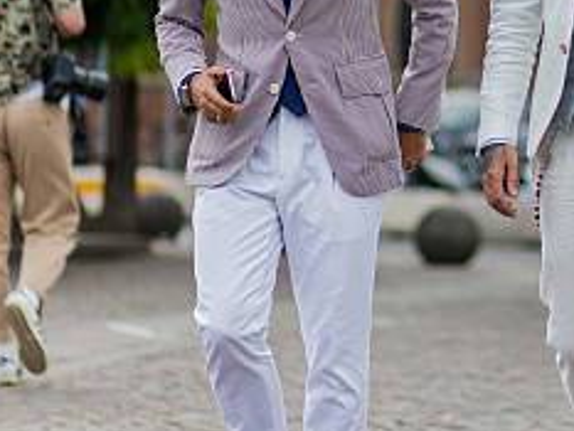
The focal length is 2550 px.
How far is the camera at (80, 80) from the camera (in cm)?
1035.9
